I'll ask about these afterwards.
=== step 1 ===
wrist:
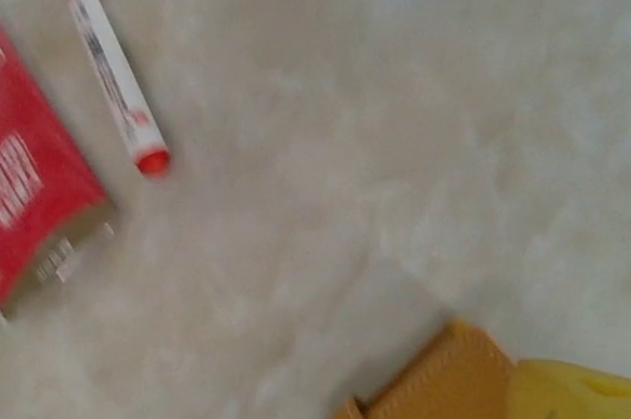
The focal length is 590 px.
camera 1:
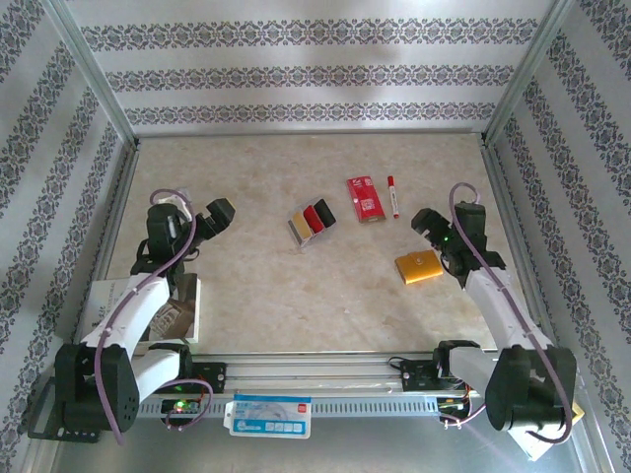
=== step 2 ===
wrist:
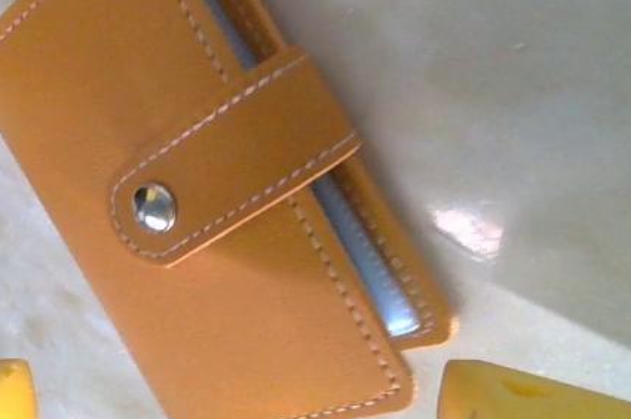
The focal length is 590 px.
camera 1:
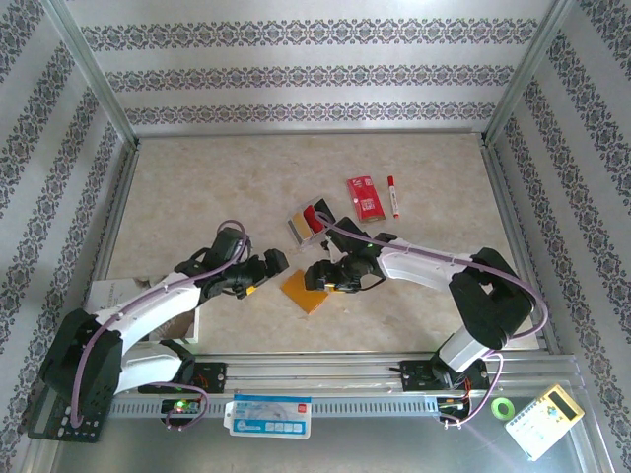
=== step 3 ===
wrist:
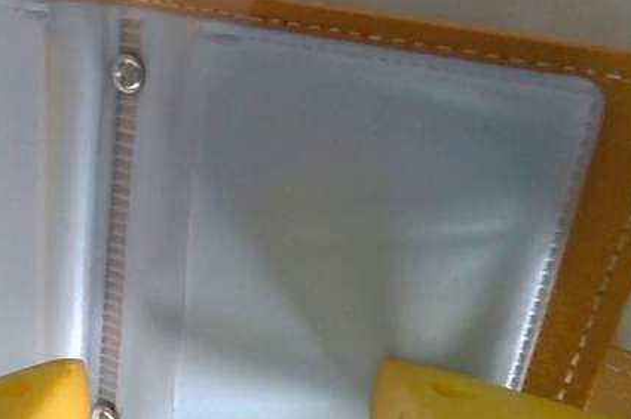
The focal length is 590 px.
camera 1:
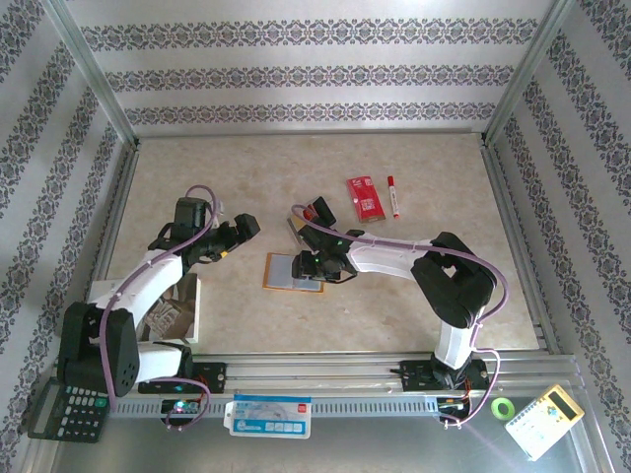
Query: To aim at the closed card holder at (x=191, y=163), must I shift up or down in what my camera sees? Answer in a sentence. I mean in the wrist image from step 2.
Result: To line up on the closed card holder at (x=191, y=163), the camera view shows the gripper should go up.
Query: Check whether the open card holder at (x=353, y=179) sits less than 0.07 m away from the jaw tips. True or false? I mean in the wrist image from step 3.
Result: true
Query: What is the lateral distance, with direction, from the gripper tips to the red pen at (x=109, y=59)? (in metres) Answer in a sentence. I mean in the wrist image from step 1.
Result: The side-to-side move that centers the gripper on the red pen at (x=109, y=59) is 0.058 m to the left.
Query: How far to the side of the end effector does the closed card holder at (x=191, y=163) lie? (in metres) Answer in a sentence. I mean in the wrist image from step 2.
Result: Measured left/right from the fingertips, the closed card holder at (x=191, y=163) sits 0.008 m to the left.
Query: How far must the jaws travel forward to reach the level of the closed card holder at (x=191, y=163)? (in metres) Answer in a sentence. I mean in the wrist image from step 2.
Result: For the fingertips to be even with the closed card holder at (x=191, y=163), the arm must advance 0.027 m.
